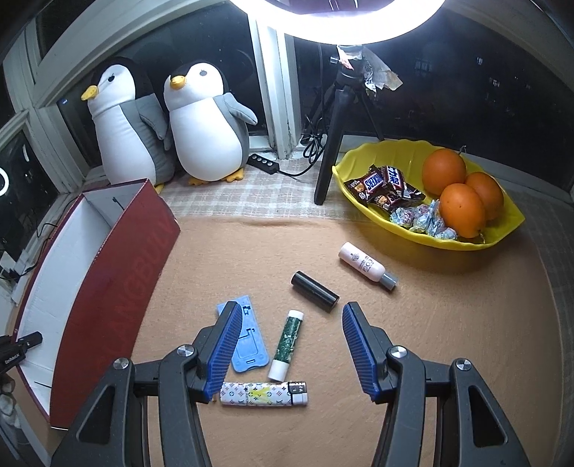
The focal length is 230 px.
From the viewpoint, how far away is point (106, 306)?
7.01 inches

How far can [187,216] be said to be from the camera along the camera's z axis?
13.35 inches

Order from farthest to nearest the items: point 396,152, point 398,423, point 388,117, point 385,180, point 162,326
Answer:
point 388,117 → point 396,152 → point 385,180 → point 162,326 → point 398,423

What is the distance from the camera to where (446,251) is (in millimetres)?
248

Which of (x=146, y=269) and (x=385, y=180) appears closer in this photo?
(x=146, y=269)

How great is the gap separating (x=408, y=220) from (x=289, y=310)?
180mm

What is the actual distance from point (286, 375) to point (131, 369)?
163mm

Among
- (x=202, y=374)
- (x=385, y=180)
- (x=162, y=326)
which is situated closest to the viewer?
(x=202, y=374)

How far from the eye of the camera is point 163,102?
1.107 feet

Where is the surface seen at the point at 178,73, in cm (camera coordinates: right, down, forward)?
(-16.0, -23.9, 25.1)

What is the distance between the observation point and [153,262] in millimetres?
262

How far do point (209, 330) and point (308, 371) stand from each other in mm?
141

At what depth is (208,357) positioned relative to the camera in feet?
0.24

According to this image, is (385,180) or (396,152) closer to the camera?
(385,180)

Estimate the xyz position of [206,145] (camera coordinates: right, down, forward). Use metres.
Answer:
(-0.122, -0.134, 0.319)

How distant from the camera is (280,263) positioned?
10.50 inches

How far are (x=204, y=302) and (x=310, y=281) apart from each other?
4.83 inches

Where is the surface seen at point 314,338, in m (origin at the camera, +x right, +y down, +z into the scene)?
(0.027, 0.102, 0.207)

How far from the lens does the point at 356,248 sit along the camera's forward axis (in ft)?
0.81

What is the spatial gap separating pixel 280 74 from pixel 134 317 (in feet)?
1.28

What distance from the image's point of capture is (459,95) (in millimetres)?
273

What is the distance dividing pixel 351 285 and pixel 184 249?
8.76 inches

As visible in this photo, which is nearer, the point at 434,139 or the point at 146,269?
the point at 146,269
